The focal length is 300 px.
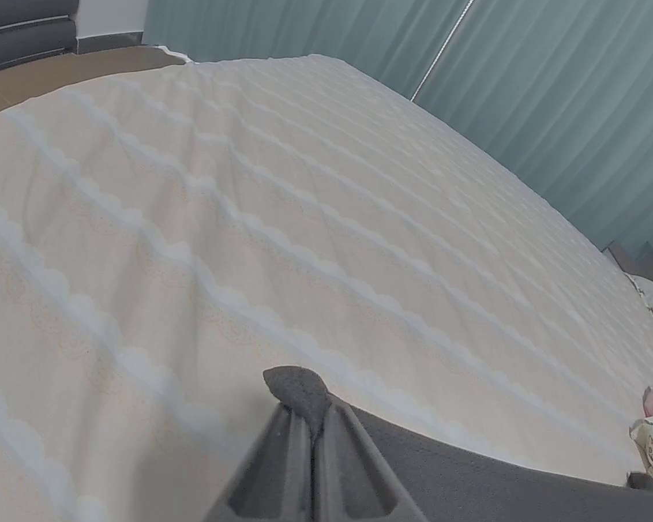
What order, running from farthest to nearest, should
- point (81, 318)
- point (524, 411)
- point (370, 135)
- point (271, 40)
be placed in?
1. point (271, 40)
2. point (370, 135)
3. point (524, 411)
4. point (81, 318)

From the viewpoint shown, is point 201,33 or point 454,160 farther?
point 201,33

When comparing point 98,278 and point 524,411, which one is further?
point 524,411

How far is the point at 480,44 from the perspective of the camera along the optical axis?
0.98m

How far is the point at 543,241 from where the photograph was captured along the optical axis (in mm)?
614

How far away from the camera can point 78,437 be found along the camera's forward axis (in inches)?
4.22

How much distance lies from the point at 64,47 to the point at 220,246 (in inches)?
76.25

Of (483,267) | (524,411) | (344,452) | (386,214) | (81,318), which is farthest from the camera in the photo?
(483,267)

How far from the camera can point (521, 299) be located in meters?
0.38

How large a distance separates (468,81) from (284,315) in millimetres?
1354

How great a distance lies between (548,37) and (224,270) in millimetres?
1482

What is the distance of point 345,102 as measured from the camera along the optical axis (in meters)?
0.60

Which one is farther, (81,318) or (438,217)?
(438,217)

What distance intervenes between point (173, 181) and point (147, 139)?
7.5 cm

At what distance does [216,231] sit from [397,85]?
1309 mm

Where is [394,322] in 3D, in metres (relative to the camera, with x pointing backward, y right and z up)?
(-0.249, 0.057, -0.052)

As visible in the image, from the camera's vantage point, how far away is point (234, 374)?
0.17 meters

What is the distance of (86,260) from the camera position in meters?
0.17

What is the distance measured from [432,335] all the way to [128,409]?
23.7 cm

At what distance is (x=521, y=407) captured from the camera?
0.25 meters

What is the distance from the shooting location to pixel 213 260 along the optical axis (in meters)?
0.21

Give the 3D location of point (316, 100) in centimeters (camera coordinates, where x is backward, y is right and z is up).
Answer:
(-53.5, -1.7, 31.0)

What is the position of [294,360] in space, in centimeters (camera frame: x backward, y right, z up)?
(-19.1, -2.1, -6.5)
